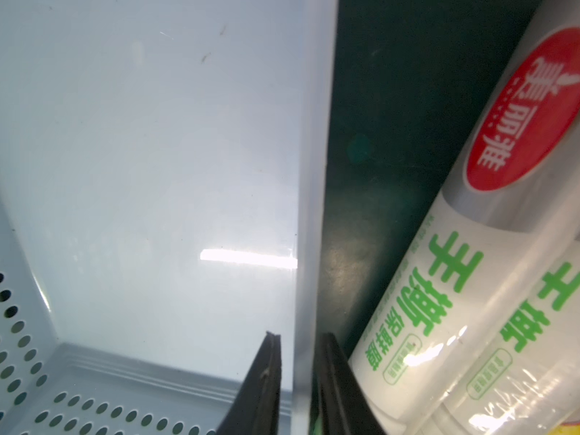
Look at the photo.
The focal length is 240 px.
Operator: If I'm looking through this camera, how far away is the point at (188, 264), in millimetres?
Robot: 158 millimeters
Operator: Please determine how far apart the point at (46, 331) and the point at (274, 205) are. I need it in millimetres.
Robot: 215 millimeters
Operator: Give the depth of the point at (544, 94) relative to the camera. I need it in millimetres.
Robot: 77 millimeters
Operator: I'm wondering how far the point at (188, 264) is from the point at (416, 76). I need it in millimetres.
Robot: 159 millimeters
